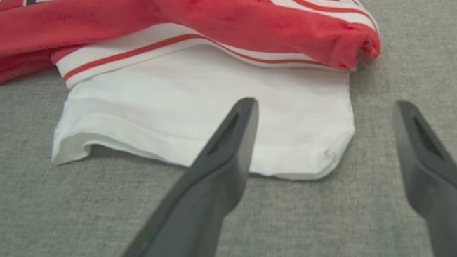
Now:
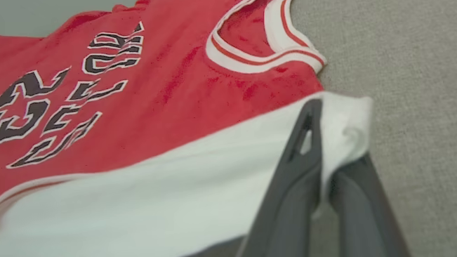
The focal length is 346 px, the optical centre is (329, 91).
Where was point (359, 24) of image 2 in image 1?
[408, 64]
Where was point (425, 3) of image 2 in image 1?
out of view
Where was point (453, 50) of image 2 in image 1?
out of view
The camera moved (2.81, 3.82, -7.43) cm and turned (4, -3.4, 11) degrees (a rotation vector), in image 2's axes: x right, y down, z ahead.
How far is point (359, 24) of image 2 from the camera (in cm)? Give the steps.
Same point in image 1: (408, 64)
Lens distortion: small
With the camera's turn undone = (408, 64) rotated by (-4, 3.4, -11) degrees = (425, 71)
Shift in x = 425 - 359 = 66 px
Pixels from centre = 425 - 329 = 96 px
Depth = (focal length * move right - pixels from centre * move ahead) / shift = (346 * 2.81 - 96 * (-7.43)) / 66 = (972.26 - (-713.28)) / 66 = 1685.54 / 66 = 25.5 cm
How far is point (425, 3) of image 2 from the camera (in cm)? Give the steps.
Same point in image 1: out of view, so can't triangulate
Depth ~ 25.7 cm
